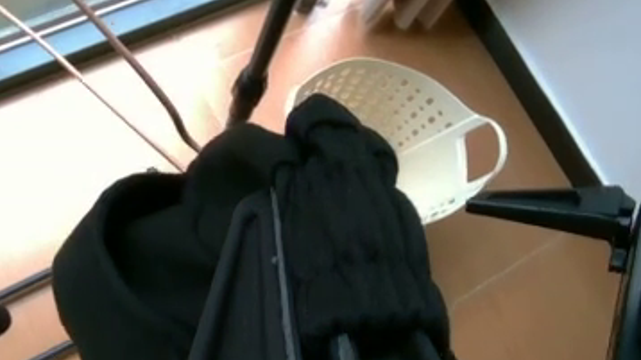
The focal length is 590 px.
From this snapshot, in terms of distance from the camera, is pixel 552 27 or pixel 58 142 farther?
pixel 552 27

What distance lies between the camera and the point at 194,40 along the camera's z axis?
149.1 cm

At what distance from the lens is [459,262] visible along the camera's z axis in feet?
5.124

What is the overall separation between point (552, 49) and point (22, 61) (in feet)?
4.477

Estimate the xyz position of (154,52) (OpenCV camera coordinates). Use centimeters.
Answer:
(-41.5, -31.6, 144.8)

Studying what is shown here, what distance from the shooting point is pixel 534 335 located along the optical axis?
1580 mm

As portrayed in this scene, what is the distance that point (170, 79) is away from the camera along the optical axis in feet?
4.716

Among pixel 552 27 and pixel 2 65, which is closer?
pixel 2 65

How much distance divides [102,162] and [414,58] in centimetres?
93.7

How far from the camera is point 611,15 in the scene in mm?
1531

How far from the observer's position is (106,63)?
4.593 ft

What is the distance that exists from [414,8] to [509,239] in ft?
2.216

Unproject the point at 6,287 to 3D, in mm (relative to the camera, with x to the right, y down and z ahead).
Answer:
(-678, 230, 1171)

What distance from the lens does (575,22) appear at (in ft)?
5.306

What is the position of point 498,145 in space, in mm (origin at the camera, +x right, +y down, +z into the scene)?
(384, -71, 1350)

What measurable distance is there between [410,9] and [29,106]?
1.026 metres

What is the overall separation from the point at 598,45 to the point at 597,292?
26.02 inches

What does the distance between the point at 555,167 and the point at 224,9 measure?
1051 mm

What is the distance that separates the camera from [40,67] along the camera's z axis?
1.307 meters

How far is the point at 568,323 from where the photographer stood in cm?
163.0
